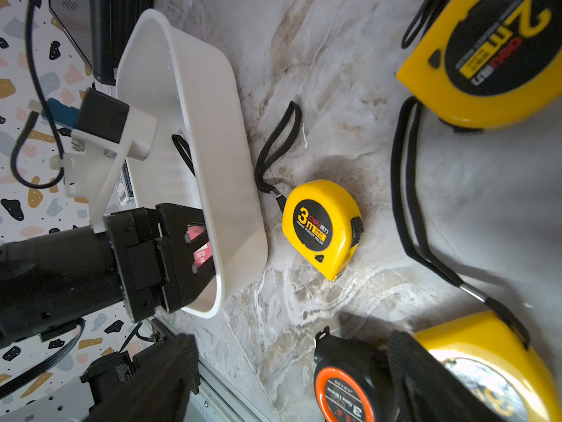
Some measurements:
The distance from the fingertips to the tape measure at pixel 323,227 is 0.074 metres.
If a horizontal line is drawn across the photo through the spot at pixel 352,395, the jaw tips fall above it.
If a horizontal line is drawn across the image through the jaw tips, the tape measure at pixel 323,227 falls above it.
